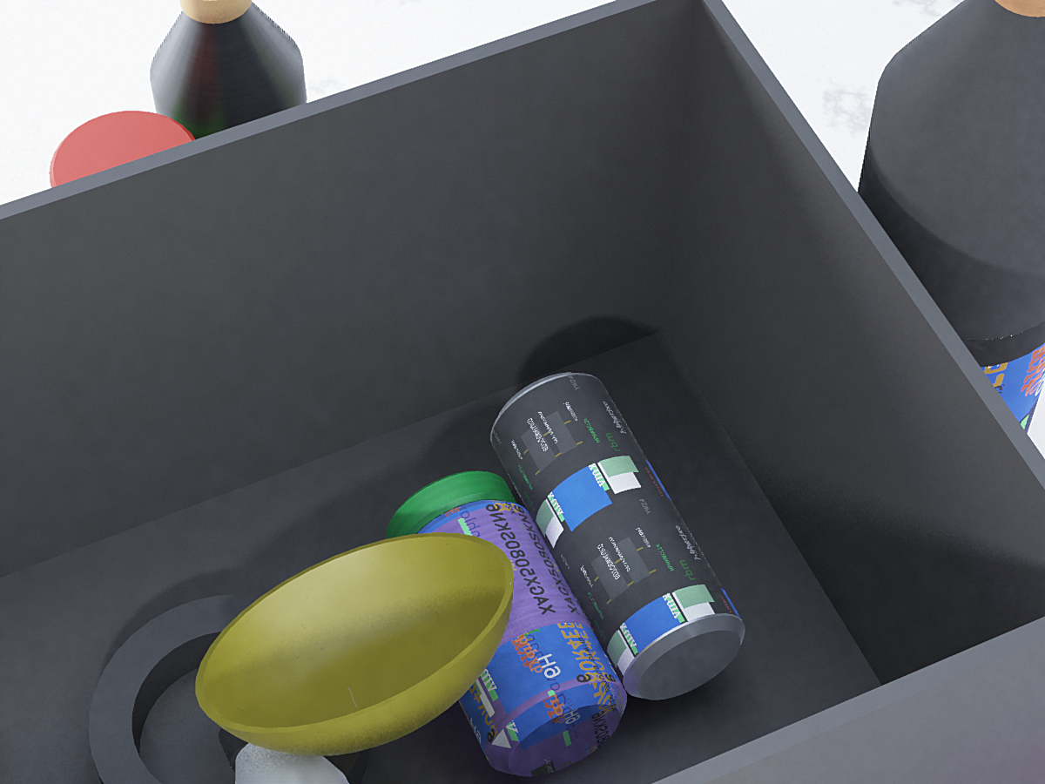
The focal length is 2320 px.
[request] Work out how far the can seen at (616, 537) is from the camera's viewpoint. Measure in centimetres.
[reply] Approx. 90.8 centimeters
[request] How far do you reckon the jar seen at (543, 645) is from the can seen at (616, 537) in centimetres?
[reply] Approx. 5.2 centimeters
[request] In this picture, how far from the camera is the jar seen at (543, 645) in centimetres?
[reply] Approx. 89.2 centimeters
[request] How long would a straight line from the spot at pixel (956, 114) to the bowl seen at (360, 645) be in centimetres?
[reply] Approx. 30.7 centimeters
